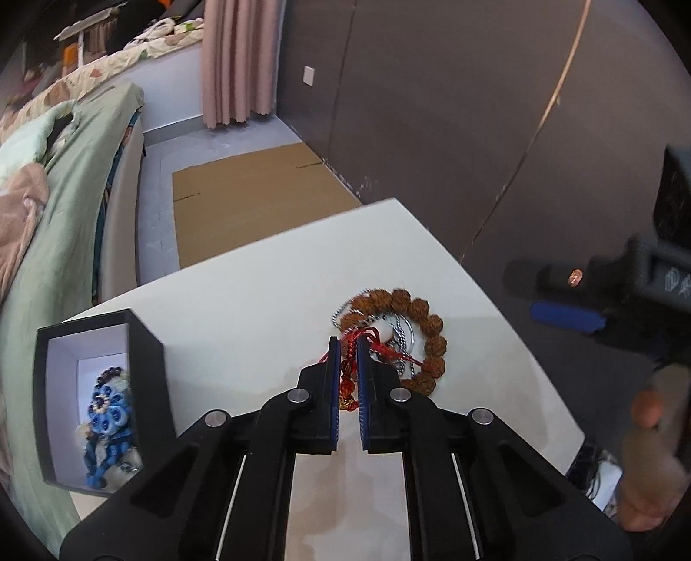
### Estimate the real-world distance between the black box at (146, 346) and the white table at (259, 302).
approx. 3.9 in

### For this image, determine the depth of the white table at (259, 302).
approx. 8.4 in

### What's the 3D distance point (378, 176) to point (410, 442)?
approx. 35.8 in

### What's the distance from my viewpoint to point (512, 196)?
approx. 19.3 in

